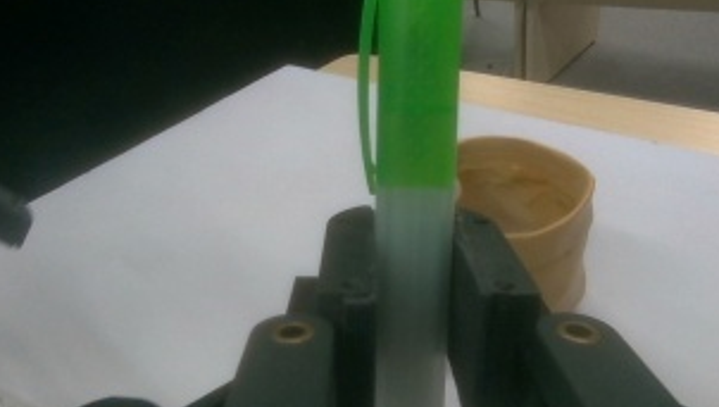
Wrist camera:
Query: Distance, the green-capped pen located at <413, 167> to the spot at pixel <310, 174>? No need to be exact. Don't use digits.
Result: Thirty-two centimetres.
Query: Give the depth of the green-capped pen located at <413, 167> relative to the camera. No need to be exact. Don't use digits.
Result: Eight centimetres.
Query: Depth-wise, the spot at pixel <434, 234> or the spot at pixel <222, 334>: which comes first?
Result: The spot at pixel <434, 234>.
